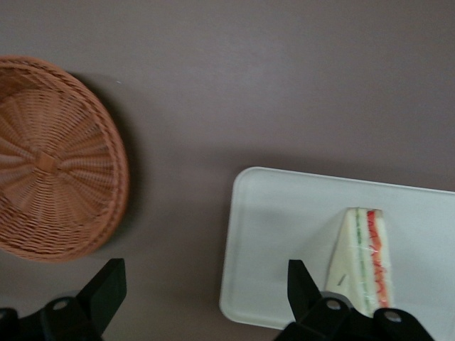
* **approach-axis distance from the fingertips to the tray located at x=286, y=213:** 24.3 centimeters
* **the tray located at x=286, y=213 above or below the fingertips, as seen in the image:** above
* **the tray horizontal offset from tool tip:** right by 9.9 centimeters
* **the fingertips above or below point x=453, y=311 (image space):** above
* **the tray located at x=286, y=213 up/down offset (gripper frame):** down by 4.7 centimeters
